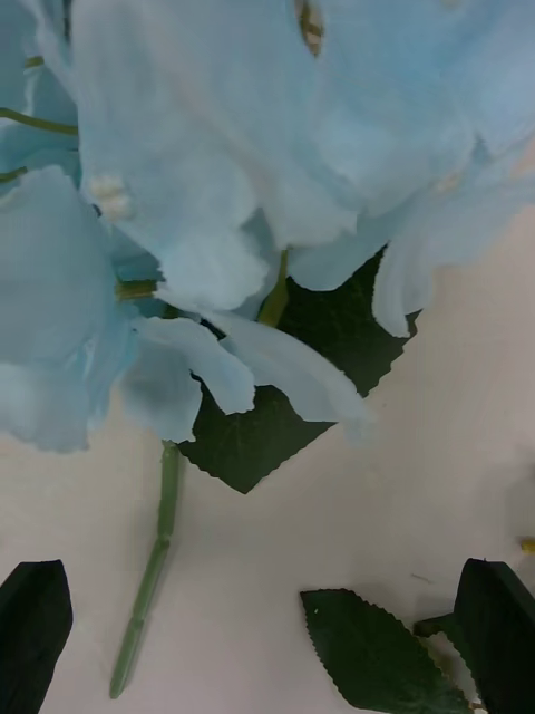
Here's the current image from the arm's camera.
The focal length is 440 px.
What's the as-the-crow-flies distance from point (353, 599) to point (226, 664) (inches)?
2 inches
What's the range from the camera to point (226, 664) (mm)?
164 millimetres
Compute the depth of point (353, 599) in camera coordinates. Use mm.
166 millimetres
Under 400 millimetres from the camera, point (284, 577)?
yes
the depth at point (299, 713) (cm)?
17 centimetres
